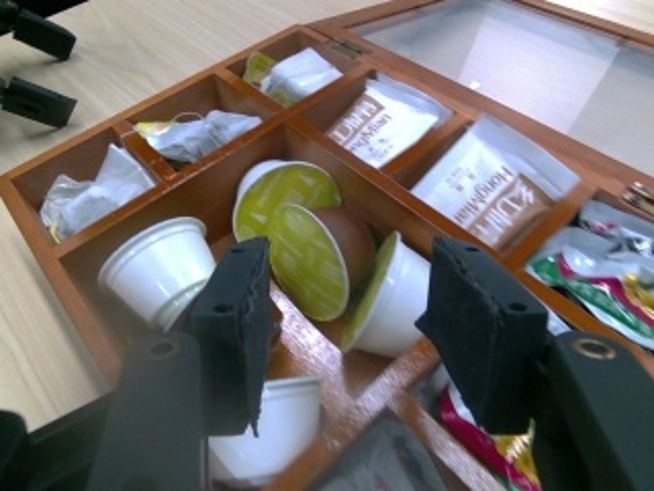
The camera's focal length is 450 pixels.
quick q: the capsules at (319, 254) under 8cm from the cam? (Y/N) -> N
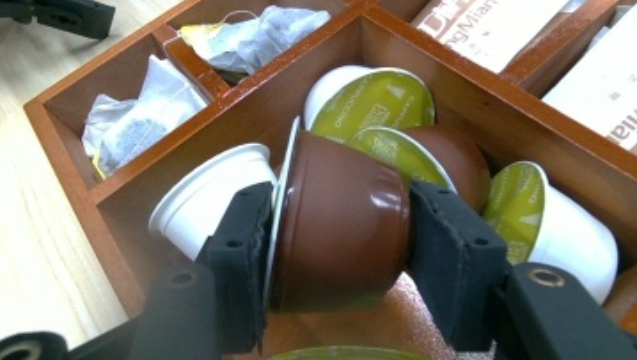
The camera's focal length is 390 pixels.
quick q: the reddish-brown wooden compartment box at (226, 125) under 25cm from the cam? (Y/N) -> Y
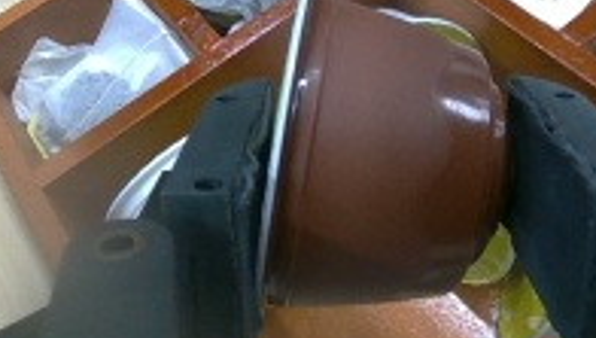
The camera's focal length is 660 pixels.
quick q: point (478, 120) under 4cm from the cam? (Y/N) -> N
